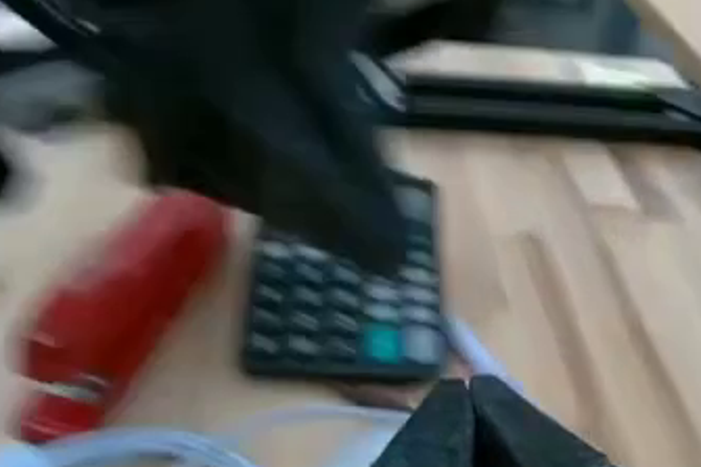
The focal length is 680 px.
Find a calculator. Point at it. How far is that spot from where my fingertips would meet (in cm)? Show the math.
Where the fingertips would meet: at (471, 422), depth ≈ 10.9 cm
Calculator: at (344, 290), depth ≈ 39.4 cm
Forward = object depth - fingertip depth = 39.4 - 10.9 = 28.5 cm
Right of the fingertips ≈ -4.6 cm
Down from the fingertips ≈ -2.8 cm
Distance = √(forward² + right² + down²) = √(28.5² + (-4.6)² + (-2.8)²) = 29.0 cm
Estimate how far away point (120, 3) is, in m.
0.154
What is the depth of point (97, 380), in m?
0.338
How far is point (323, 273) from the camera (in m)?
0.401
